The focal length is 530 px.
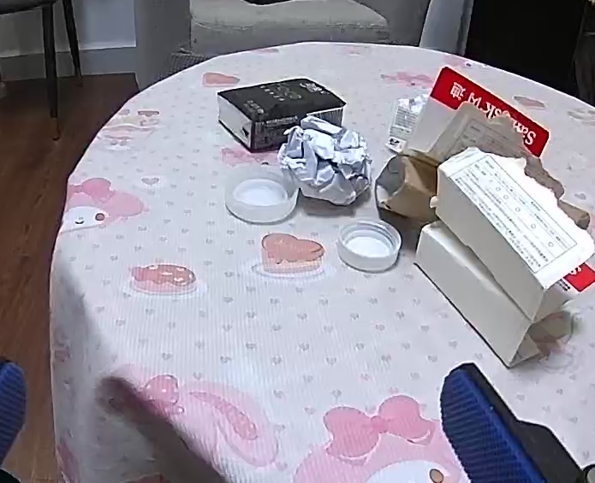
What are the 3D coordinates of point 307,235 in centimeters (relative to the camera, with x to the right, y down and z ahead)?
(0.5, -0.3, 26.7)

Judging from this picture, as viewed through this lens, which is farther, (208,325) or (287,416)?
(208,325)

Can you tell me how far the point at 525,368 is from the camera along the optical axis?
0.686ft

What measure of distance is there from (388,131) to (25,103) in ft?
4.879

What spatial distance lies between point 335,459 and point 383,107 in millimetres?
292

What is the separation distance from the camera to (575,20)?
150.0 cm

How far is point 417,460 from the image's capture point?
0.570ft

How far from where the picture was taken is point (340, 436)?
0.179 metres

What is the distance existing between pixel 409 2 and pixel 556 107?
80.7 cm

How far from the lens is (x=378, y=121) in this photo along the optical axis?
1.235 ft

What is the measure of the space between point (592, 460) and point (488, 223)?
107 mm

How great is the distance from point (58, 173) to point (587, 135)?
115.3cm

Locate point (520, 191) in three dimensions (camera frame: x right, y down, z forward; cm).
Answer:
(9.3, -1.9, 20.3)

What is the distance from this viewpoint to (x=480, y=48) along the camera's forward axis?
5.069 ft

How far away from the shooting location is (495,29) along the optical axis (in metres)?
1.505

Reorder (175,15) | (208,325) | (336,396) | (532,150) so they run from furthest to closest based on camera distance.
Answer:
1. (175,15)
2. (532,150)
3. (208,325)
4. (336,396)

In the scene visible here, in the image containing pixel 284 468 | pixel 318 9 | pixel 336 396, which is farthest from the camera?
pixel 318 9

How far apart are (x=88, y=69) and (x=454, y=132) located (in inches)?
67.70

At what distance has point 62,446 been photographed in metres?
0.322

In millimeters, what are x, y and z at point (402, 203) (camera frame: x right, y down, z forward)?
(51, -18, 249)

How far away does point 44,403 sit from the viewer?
0.716 m

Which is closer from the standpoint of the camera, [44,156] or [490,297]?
[490,297]

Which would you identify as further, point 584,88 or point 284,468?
point 584,88
